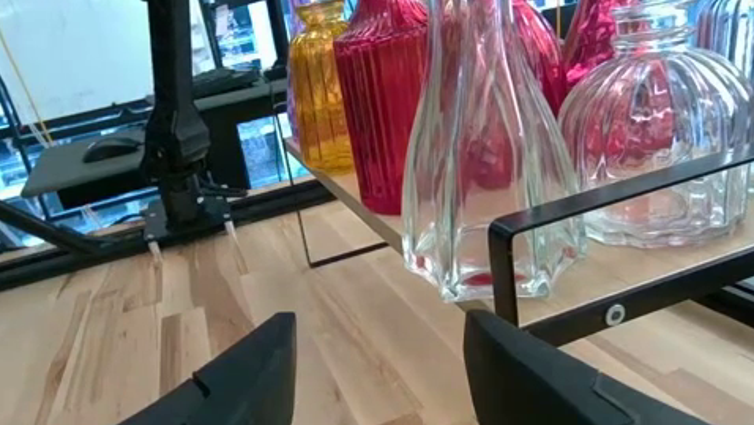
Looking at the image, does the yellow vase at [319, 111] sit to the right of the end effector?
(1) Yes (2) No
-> (2)
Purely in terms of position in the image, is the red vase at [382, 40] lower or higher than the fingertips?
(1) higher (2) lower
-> (1)
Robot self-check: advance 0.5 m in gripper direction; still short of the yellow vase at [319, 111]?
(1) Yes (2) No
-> (2)
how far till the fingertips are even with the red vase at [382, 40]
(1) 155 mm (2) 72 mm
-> (1)
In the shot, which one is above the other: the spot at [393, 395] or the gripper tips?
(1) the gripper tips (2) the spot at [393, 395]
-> (1)
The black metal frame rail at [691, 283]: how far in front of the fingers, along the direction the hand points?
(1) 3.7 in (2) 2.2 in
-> (2)
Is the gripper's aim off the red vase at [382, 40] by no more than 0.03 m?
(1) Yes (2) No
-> (2)
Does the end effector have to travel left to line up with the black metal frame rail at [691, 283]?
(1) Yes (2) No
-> (2)
